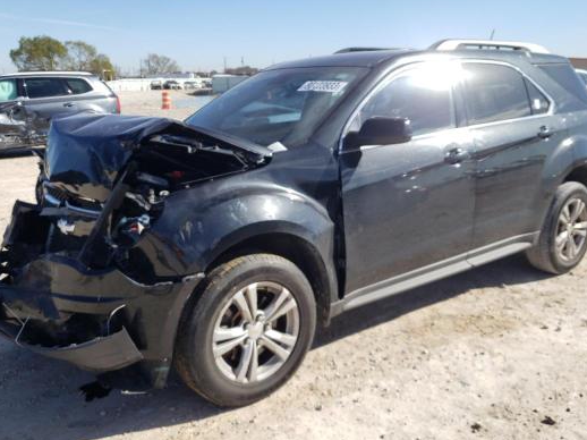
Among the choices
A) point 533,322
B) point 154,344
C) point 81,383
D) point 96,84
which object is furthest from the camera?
point 96,84

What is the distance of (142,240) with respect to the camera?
2668 mm

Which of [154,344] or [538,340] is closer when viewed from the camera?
[154,344]

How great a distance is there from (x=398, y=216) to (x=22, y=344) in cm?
216

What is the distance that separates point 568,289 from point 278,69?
9.43 feet

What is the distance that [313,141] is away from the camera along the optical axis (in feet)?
10.7

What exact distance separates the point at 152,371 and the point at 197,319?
34cm

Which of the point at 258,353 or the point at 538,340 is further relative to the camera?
the point at 538,340

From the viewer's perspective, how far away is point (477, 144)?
3.90 meters

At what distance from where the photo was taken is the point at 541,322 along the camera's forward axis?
3.99 metres

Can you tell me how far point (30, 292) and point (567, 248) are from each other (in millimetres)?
4095

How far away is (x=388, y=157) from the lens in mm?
3442

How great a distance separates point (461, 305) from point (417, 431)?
170cm

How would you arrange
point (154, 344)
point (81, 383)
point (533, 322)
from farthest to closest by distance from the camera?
point (533, 322)
point (81, 383)
point (154, 344)

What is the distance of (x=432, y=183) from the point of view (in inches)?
143

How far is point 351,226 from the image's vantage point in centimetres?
328

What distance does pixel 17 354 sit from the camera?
362cm

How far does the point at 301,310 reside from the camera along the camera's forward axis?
10.2 ft

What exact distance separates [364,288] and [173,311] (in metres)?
1.24

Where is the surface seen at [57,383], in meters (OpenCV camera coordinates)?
(-1.35, 0.94, 3.30)

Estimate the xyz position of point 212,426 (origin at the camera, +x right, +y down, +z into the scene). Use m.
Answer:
(-0.41, 1.04, 2.88)

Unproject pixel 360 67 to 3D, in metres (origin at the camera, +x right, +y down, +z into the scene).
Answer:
(0.43, -0.97, 3.67)

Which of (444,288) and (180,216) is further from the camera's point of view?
(444,288)
